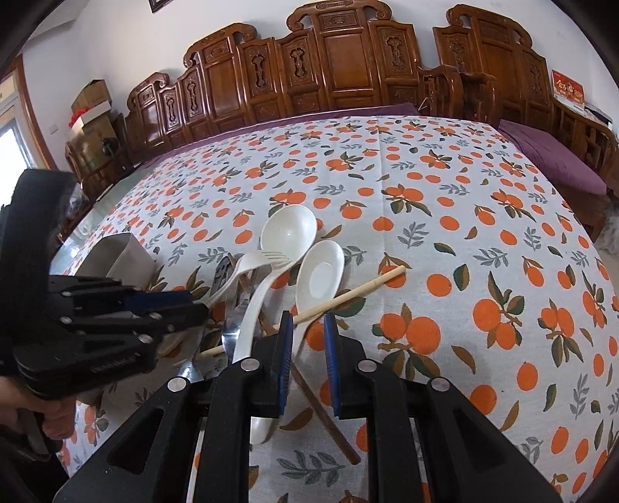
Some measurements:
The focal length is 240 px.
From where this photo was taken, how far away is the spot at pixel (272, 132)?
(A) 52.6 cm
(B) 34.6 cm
A
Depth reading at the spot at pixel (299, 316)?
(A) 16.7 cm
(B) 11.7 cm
A
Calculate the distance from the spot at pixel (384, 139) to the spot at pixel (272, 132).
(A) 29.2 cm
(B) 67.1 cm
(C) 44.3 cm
A
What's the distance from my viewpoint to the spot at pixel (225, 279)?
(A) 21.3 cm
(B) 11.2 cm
A
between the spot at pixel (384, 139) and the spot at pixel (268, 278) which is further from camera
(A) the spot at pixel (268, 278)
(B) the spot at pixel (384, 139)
B
